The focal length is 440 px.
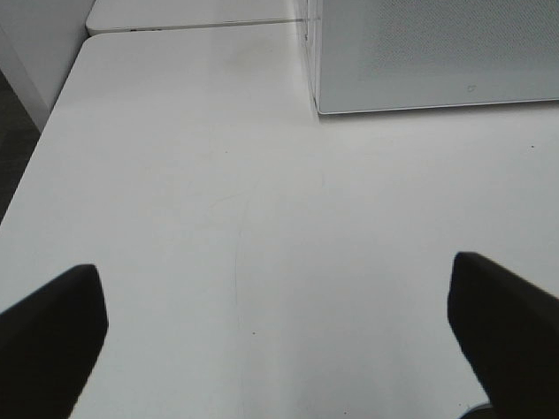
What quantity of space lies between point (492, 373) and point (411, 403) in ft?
0.86

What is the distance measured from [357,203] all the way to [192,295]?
7.48 inches

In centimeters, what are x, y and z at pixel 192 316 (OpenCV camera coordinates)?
(-7.7, 9.4, 39.2)

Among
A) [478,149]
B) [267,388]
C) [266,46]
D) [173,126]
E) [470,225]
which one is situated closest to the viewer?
[267,388]

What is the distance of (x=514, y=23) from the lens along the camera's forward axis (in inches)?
17.06

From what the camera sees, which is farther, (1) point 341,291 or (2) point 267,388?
(1) point 341,291

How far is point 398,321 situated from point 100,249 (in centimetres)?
29.2

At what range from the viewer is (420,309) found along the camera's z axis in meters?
0.38

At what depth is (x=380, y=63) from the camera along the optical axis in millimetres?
462

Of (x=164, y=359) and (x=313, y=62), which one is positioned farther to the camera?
(x=313, y=62)

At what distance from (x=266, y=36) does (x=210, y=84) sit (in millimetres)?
136

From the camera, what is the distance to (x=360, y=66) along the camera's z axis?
46.4 centimetres

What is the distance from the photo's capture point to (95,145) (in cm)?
53.2

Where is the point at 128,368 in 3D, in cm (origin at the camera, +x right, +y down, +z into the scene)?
(-12.4, 13.0, 36.8)

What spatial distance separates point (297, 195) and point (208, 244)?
0.11 meters

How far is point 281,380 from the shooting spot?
0.35 m

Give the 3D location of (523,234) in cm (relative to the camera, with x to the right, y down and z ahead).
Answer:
(23.3, 2.4, 42.4)

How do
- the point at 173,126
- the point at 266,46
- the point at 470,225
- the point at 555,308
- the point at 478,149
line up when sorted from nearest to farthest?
the point at 555,308, the point at 470,225, the point at 478,149, the point at 173,126, the point at 266,46

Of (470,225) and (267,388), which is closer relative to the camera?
(267,388)

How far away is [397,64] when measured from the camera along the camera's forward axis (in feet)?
1.53

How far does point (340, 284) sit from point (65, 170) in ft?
1.12

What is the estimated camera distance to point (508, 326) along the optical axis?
98 millimetres

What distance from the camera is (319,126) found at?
20.91 inches
